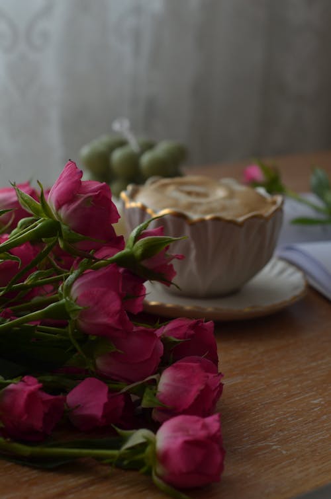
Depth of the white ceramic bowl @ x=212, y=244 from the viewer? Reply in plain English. Its depth is about 71.3 cm.
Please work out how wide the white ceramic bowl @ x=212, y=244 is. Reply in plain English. About 9.6 cm across.
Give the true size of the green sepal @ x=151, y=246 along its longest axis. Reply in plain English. 2.6 cm.
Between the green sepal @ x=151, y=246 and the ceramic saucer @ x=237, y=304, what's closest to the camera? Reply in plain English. The green sepal, it seems.
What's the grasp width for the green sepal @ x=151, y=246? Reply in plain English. Roughly 0.9 cm.
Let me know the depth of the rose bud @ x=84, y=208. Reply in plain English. It's roughly 52.1 cm from the lens.
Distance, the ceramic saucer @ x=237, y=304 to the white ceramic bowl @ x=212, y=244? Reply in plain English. Around 4.7 cm, point to point.
